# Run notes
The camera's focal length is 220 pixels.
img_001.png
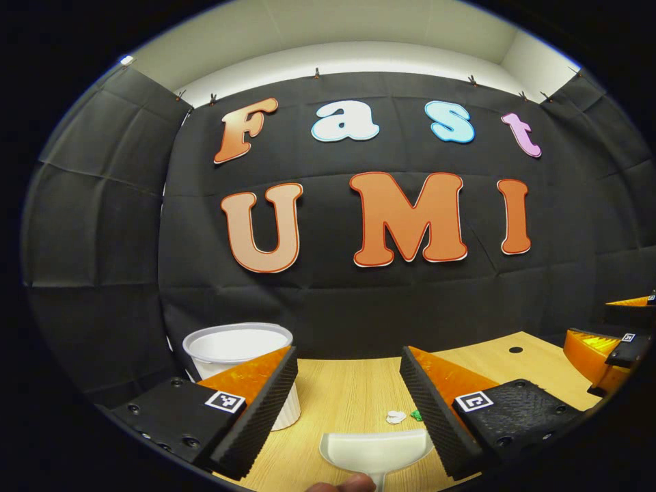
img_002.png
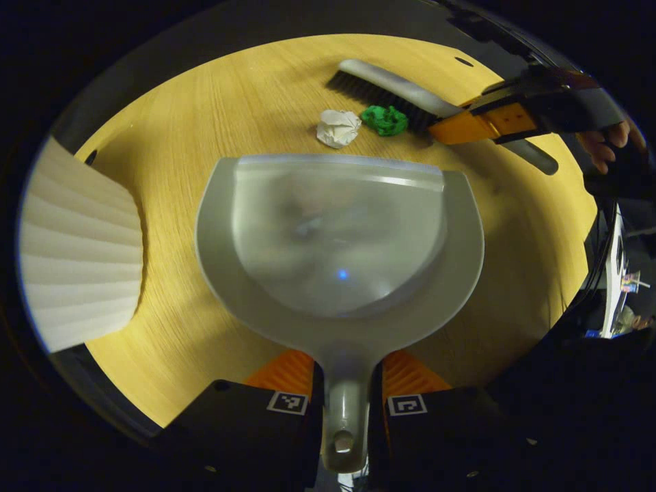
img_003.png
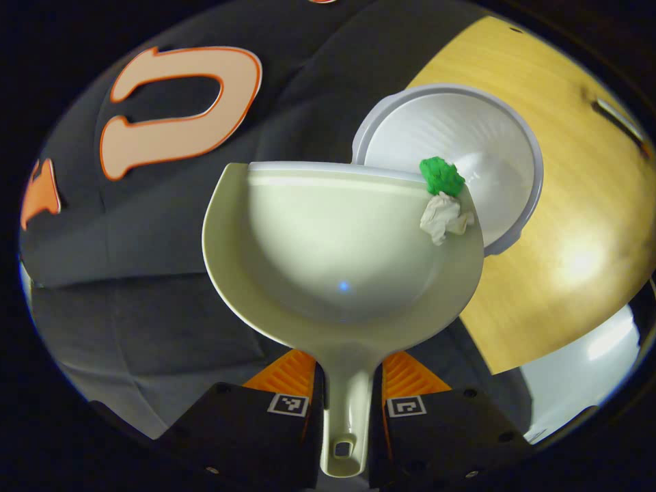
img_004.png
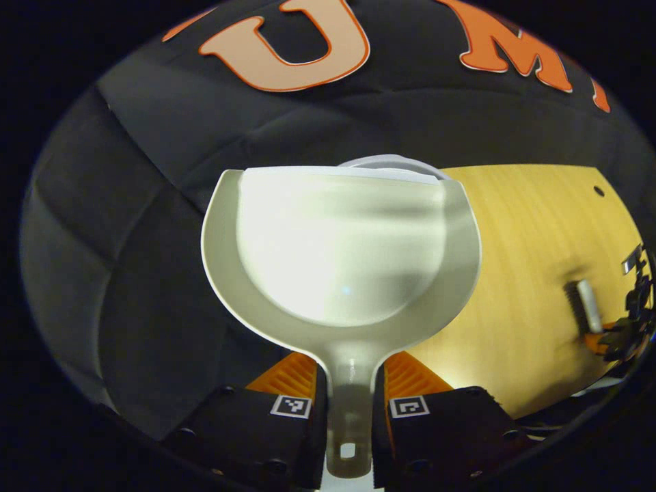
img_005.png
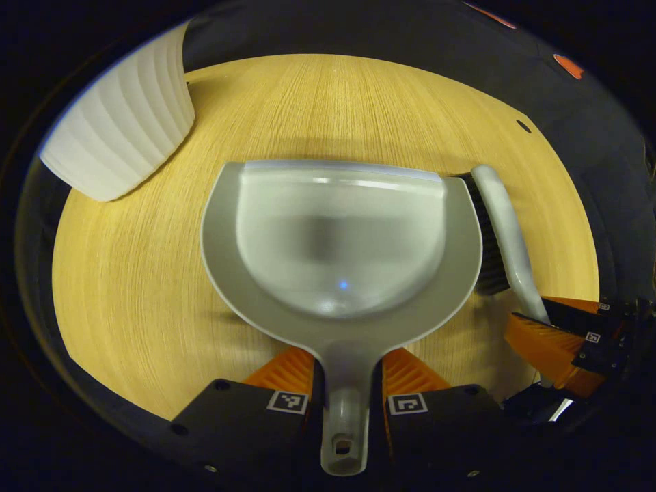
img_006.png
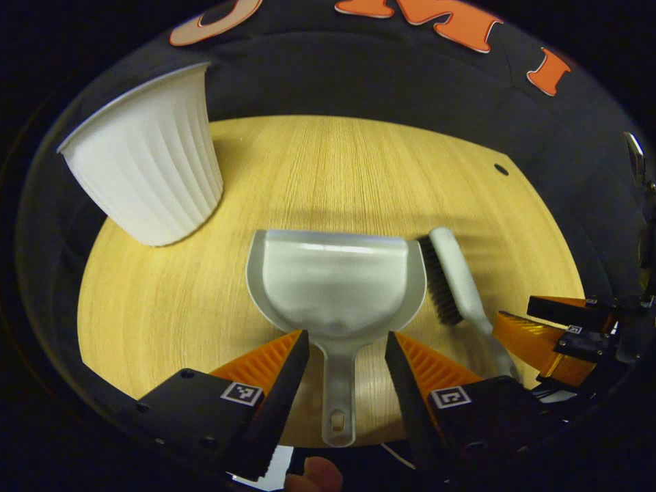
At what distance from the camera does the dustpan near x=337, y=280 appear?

10.6 inches

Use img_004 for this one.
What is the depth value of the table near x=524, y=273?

9.0 inches

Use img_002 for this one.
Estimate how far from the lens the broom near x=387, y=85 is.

6.1 inches

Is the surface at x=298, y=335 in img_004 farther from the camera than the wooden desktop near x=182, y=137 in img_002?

No

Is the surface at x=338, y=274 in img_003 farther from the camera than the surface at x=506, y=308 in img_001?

No

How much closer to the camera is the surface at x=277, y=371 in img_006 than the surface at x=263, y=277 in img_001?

22.7 inches

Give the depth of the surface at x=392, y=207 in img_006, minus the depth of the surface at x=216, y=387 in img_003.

11.4 inches

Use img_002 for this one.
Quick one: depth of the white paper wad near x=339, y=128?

6.6 inches

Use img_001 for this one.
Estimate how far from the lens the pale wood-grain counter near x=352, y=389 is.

17.6 inches

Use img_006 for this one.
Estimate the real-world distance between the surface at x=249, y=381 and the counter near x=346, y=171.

15.7 inches

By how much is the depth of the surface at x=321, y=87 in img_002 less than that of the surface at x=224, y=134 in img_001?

20.6 inches

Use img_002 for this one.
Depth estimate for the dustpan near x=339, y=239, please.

6.3 inches

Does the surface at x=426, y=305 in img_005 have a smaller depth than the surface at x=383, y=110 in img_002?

Yes

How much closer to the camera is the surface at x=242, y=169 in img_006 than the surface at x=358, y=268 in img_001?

9.6 inches

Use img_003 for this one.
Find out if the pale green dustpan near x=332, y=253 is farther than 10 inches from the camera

No

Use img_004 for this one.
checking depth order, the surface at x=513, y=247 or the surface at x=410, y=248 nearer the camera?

The surface at x=410, y=248

